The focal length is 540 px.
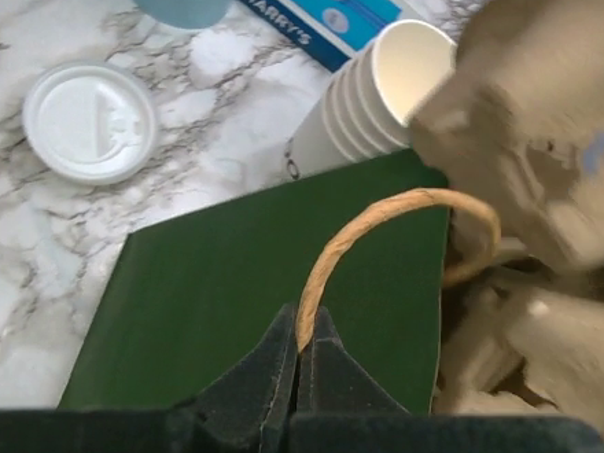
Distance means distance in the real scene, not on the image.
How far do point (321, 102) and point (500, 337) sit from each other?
27.5 cm

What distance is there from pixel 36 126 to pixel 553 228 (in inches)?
14.50

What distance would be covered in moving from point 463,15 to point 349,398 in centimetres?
68.4

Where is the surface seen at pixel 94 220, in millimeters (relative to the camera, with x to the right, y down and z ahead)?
(-159, -4, 419)

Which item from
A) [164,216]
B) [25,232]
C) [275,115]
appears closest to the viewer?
[25,232]

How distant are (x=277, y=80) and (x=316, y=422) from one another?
0.516 meters

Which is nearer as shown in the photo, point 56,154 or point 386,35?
point 386,35

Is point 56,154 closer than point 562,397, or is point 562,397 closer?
point 562,397

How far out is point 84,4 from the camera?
1.515ft

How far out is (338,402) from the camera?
80 mm

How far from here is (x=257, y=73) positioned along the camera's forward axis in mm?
517

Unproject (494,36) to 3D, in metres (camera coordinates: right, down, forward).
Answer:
(0.061, -0.060, 0.168)

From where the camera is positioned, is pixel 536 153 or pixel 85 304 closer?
pixel 536 153

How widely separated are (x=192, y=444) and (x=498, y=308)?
0.162 metres

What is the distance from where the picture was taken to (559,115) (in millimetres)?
142

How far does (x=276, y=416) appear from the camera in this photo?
0.245 ft

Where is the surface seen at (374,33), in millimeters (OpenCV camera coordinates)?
(74, -197, 555)

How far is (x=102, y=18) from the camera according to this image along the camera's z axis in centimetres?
46.5

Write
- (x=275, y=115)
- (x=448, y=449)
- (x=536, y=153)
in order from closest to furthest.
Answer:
(x=448, y=449)
(x=536, y=153)
(x=275, y=115)

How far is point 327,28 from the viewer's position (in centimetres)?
52.8

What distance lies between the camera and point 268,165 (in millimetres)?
497

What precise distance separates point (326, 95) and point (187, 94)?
0.463 ft

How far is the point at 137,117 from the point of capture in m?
0.429
